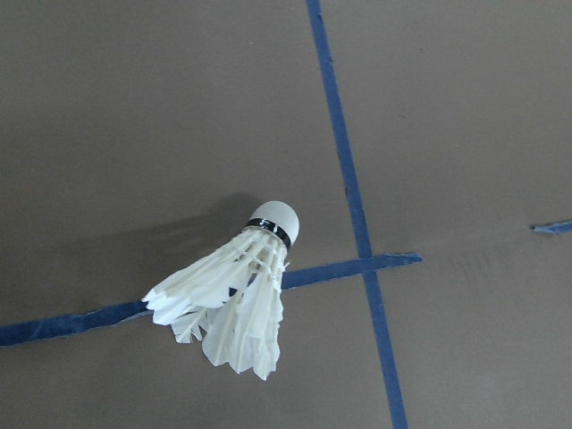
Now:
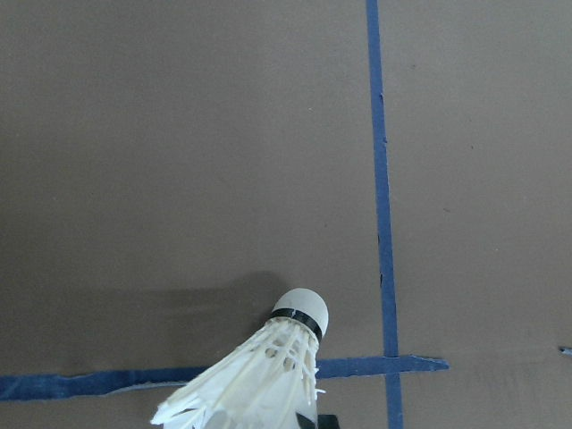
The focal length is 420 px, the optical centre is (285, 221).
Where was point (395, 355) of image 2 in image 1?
[369, 256]
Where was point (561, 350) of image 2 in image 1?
[533, 228]
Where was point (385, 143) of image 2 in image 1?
[333, 64]
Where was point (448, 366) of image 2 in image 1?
[421, 259]
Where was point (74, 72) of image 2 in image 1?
[24, 54]
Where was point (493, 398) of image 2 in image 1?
[469, 279]
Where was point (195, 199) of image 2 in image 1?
[159, 149]
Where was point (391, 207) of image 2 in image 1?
[348, 124]
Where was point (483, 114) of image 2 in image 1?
[431, 16]
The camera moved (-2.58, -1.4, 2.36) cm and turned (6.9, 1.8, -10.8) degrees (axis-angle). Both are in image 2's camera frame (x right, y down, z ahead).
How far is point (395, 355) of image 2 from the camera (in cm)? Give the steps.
In image 1: (369, 256)
Lens distortion: small
Corrected for the turn = (369, 256) rotated by (-6.9, -1.8, 10.8) degrees = (344, 321)
Disparity in x = 344 - 395 = -51 px
Pixels from centre = 344 - 285 = 59 px
Depth = (focal length * move right - pixels from centre * move ahead) / disparity = (420 * (-2.58) - 59 * 2.36) / (-51) = (-1083.6 - 139.24) / (-51) = -1222.84 / (-51) = 24.0 cm
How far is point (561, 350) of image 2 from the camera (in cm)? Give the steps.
In image 1: (533, 228)
Lens distortion: small
Corrected for the turn = (533, 228) rotated by (-6.9, -1.8, 10.8) degrees = (509, 323)
Disparity in x = 509 - 561 = -52 px
Pixels from centre = 509 - 285 = 224 px
Depth = (focal length * move right - pixels from centre * move ahead) / disparity = (420 * (-2.58) - 224 * 2.36) / (-52) = (-1083.6 - 528.64) / (-52) = -1612.24 / (-52) = 31.0 cm
